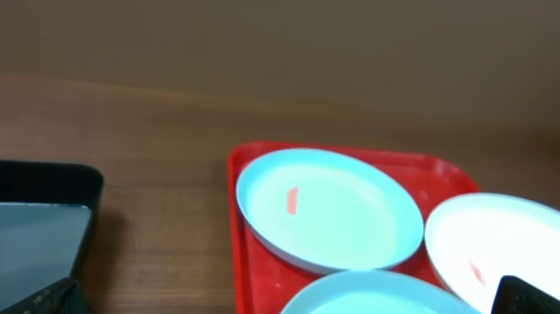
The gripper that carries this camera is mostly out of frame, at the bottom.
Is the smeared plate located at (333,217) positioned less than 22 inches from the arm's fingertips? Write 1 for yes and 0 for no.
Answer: 1
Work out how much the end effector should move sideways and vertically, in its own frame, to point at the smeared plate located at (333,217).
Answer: 1.7 inches to the right; 6.4 inches down
